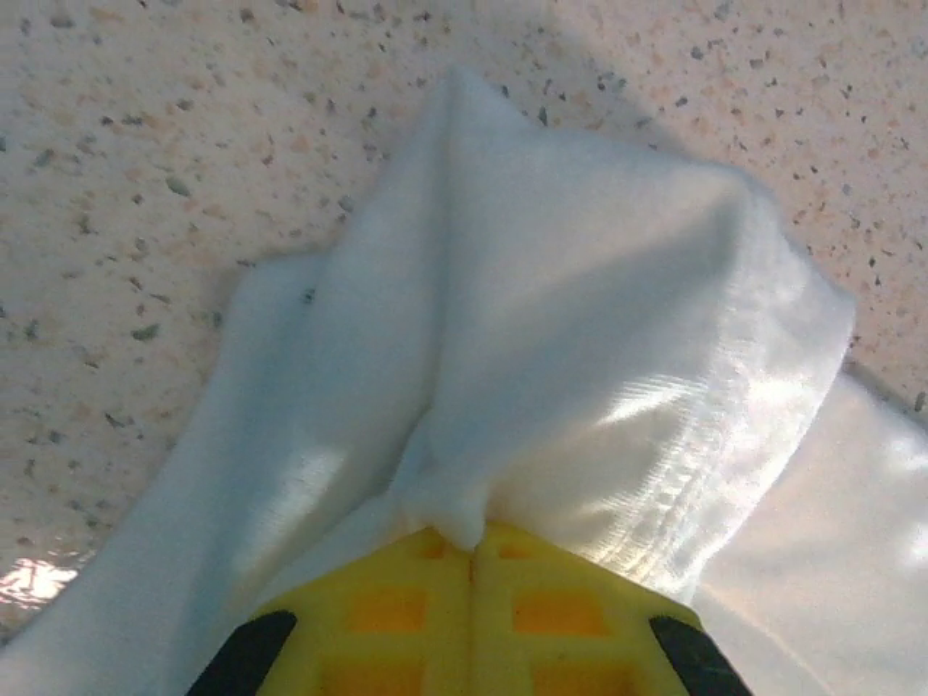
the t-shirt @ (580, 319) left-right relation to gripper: Right
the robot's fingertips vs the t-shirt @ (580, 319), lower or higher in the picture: Lower
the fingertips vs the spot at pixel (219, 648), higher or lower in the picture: Higher
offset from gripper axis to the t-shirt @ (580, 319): Right: 1.8 cm and up: 3.4 cm
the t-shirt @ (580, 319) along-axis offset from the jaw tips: 1.8 cm
